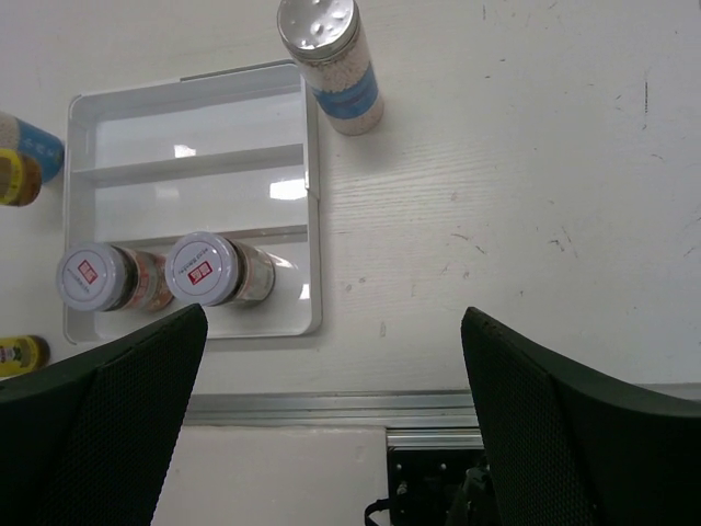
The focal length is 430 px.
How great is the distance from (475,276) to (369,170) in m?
0.147

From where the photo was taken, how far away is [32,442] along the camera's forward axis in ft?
0.233

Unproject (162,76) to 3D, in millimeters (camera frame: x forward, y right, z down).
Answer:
(490, -217, -223)

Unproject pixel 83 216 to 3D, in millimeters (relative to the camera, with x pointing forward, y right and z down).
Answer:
(467, -293, -58)

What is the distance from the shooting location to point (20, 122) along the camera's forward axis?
0.419 meters

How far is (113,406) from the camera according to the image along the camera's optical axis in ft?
0.309

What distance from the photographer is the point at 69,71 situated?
518 millimetres

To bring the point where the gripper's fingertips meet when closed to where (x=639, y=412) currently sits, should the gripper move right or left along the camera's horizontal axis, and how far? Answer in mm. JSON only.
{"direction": "right", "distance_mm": 47}

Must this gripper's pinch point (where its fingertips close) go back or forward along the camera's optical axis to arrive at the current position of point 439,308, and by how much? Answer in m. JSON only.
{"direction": "forward", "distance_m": 0.253}

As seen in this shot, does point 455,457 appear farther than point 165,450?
Yes

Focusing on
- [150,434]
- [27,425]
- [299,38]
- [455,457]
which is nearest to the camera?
[27,425]

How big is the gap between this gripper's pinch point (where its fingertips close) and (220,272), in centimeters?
21.7

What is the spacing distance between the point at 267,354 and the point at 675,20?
0.491 metres

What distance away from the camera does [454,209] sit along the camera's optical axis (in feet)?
1.342

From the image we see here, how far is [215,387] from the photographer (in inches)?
17.24

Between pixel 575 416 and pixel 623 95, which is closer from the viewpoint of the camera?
pixel 575 416

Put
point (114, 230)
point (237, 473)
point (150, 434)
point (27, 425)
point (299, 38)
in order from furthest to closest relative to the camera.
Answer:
1. point (114, 230)
2. point (237, 473)
3. point (299, 38)
4. point (150, 434)
5. point (27, 425)

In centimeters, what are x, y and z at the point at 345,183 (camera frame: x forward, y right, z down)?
(43.3, -0.5, -8.7)

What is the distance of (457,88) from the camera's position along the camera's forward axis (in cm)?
42.0

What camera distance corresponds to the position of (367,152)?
0.432 m

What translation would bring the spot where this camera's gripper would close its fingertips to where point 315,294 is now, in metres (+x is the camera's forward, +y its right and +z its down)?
(0.261, -0.027, 0.007)

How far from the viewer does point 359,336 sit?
16.32 inches

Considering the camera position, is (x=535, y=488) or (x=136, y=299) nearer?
(x=535, y=488)

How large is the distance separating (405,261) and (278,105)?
0.700 ft

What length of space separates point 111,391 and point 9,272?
1.783ft

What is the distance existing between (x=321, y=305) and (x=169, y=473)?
234mm

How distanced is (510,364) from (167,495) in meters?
0.449
